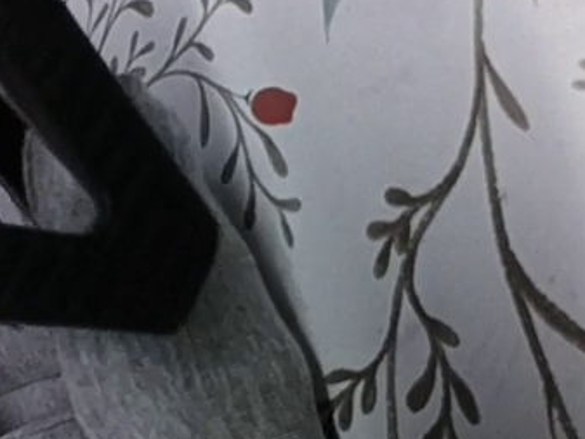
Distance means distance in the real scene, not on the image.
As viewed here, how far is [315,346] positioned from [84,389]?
1.52 inches

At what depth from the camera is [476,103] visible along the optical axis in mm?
81

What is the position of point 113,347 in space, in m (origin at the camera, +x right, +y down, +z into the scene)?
(-0.026, 0.019, 0.082)

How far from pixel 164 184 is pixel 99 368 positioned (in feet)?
0.110

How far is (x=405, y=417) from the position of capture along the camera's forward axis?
8.6 cm

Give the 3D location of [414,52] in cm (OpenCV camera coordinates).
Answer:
(1.9, -2.6, 8.7)

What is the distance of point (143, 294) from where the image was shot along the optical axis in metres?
0.067

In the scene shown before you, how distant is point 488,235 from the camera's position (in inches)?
3.13

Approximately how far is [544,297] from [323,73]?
0.167 feet

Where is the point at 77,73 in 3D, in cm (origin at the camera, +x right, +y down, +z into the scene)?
(-2.3, -1.6, 6.0)

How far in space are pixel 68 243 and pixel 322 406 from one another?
0.055m

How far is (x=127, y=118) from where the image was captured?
0.210 ft

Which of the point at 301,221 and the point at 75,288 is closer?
the point at 75,288

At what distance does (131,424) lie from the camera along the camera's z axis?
8.2 cm

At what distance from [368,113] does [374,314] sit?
0.032 m

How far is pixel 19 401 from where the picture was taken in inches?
5.58

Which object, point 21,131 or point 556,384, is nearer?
point 556,384

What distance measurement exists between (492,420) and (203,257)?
46mm

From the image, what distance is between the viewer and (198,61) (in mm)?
118

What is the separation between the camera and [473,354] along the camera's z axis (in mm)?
80

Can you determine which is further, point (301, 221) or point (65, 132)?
point (301, 221)
